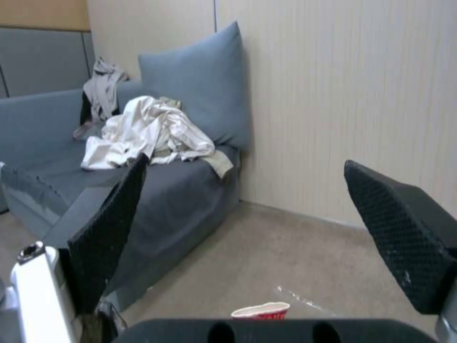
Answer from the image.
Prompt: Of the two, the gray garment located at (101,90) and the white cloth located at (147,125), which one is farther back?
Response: the gray garment

